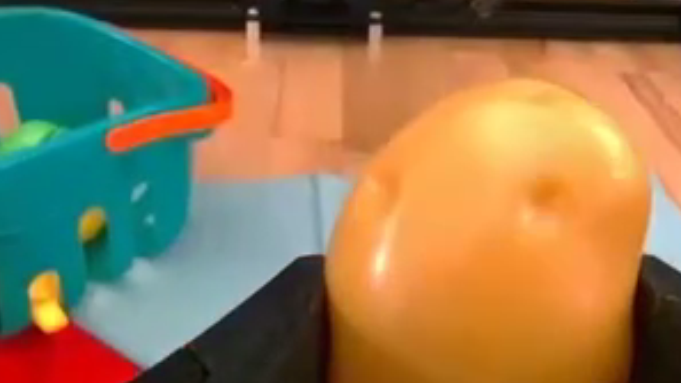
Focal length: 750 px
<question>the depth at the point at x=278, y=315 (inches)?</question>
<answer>3.3 in</answer>
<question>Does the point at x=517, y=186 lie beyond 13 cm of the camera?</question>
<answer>no</answer>
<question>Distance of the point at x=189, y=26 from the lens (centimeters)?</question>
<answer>65.7 cm</answer>
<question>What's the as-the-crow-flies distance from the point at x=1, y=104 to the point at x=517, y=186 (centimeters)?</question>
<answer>40.9 cm</answer>
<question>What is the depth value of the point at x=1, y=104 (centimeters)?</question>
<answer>43.2 cm</answer>
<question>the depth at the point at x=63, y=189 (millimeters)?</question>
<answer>303 mm</answer>
